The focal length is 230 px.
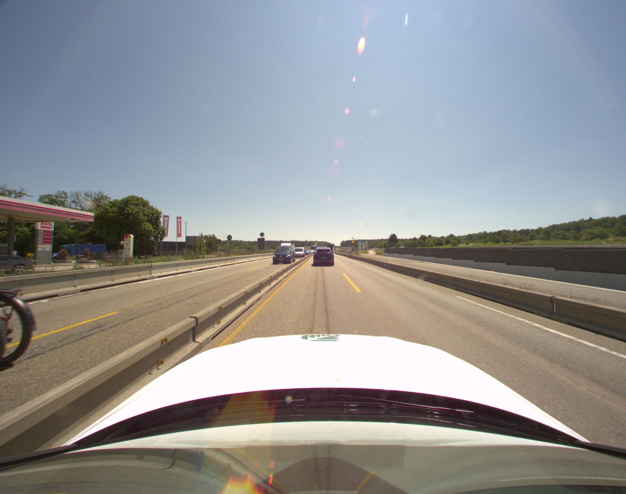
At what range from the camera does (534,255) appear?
4137 cm

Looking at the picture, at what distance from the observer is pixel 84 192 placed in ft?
165

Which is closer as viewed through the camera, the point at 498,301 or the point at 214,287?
the point at 498,301

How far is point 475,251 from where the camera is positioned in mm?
57693

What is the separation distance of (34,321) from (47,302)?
316 mm

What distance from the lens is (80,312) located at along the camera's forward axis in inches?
106

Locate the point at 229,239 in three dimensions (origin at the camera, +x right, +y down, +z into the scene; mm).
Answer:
(-9695, -674, 25746)

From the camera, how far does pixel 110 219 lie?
123 ft

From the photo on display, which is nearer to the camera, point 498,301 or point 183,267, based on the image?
point 498,301

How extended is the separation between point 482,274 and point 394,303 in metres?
41.6

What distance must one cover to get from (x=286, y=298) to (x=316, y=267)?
1164 cm

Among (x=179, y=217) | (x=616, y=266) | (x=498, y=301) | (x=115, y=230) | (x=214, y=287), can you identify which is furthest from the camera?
(x=179, y=217)

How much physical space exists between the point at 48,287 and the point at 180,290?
668 cm

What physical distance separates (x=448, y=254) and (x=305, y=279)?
71195 millimetres

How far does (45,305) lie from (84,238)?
65.3 meters

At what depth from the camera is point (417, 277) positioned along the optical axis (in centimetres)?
1245

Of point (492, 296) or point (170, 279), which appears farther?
point (170, 279)

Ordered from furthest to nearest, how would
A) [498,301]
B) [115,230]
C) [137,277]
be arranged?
[115,230]
[137,277]
[498,301]

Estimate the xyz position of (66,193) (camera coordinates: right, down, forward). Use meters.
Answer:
(-49.77, -10.13, 46.45)

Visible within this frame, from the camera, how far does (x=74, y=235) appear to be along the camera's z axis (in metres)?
44.6

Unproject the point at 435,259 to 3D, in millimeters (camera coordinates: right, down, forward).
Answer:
(39227, 4599, 77934)

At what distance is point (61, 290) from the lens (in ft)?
8.68

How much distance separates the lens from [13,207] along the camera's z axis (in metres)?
16.5
